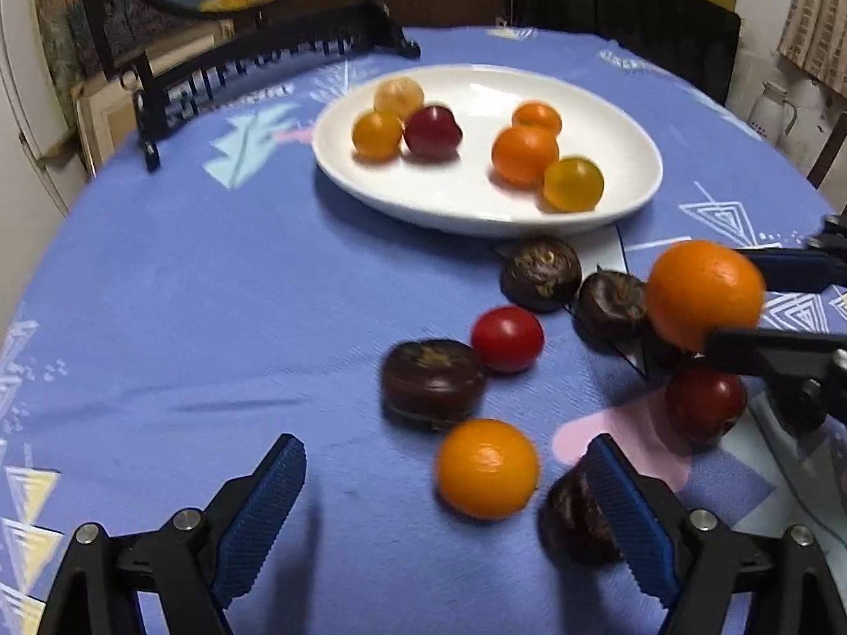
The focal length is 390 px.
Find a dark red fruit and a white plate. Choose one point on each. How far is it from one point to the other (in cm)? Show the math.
Dark red fruit: at (508, 337), depth ≈ 15.7 cm
White plate: at (455, 196), depth ≈ 23.6 cm
Offset in the image plane ≈ 9.0 cm
Depth offset = 23.6 − 15.7 = 7.9 cm
Total distance = √(offset in the image plane² + depth offset²) = √(9.0² + 7.9²) = 12.0 cm
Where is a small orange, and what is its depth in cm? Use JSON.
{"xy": [487, 464], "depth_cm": 12.0}
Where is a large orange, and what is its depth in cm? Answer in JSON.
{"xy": [699, 288], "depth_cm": 10.4}
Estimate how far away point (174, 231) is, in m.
0.24
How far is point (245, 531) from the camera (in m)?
0.07
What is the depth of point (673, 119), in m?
0.35
